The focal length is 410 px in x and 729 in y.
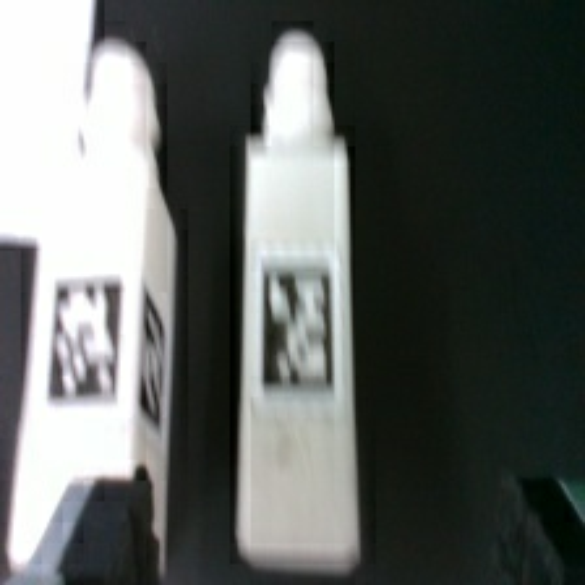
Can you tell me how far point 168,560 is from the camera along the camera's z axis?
13.1 centimetres

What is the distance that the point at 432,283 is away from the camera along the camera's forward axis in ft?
0.499

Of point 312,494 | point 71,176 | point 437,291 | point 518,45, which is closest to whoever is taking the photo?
point 312,494

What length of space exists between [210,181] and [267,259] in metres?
0.052

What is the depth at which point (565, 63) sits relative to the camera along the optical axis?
174 millimetres

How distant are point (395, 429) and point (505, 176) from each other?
74mm

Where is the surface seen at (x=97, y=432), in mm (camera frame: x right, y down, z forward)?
(-52, 21, 109)

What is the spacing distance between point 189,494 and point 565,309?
0.451ft

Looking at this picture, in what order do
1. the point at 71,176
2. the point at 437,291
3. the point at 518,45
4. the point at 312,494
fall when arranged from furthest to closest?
the point at 518,45, the point at 437,291, the point at 71,176, the point at 312,494

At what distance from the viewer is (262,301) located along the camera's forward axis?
0.386 feet

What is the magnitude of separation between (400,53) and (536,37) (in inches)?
2.31

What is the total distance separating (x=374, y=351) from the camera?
0.146m

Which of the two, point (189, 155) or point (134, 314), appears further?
point (189, 155)

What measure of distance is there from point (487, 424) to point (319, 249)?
69 mm

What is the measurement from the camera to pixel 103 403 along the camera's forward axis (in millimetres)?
112

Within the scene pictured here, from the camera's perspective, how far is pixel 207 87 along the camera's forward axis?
171 mm

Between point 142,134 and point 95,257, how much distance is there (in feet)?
0.098

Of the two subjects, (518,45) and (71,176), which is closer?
(71,176)

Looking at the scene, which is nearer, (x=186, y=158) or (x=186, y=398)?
(x=186, y=398)

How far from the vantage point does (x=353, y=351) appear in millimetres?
146

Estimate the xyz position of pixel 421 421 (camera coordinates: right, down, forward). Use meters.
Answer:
(0.043, 0.026, 0.141)

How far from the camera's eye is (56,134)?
0.168m

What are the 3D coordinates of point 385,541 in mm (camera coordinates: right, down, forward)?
(28, 46, 132)
